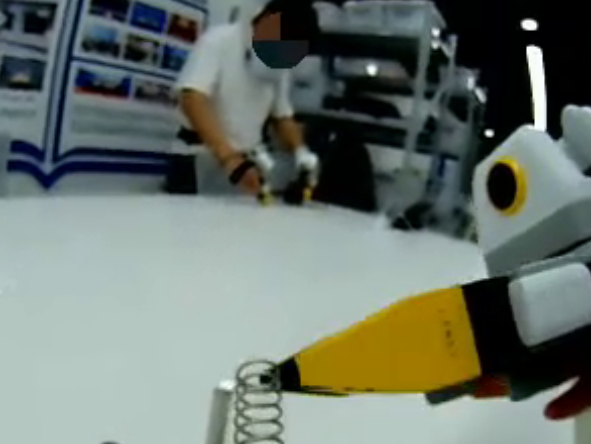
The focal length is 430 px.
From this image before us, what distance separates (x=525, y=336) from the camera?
0.376 feet

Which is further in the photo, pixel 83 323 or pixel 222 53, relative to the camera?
pixel 222 53

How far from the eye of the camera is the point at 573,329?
115 millimetres

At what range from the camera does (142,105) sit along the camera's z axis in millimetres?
2483

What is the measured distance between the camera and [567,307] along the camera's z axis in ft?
0.377

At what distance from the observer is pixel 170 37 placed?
2514 millimetres

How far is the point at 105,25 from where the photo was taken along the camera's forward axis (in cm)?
210.7

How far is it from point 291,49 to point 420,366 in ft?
4.904

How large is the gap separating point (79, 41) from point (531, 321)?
8.170ft

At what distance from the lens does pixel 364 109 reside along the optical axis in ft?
8.209

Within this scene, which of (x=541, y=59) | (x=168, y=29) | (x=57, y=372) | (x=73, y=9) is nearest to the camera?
(x=57, y=372)

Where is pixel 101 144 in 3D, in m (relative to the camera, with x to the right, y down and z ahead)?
(-1.126, -0.482, 2.315)

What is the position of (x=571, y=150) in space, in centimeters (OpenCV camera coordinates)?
(13.3, -3.7, 17.2)

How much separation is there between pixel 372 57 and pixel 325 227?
2.064 m

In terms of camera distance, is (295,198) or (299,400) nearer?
(299,400)

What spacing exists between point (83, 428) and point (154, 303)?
0.243 metres

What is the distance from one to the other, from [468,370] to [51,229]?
2.557 feet

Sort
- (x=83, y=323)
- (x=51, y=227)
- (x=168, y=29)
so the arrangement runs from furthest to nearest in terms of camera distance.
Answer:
(x=168, y=29) > (x=51, y=227) > (x=83, y=323)

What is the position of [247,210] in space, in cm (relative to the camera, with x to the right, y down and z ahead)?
(-14.6, -3.4, 129.6)

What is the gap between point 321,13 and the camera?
2.643 meters

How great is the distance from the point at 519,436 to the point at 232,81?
1457 millimetres

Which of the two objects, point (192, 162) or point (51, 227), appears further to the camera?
point (192, 162)

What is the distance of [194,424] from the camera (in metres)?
0.271
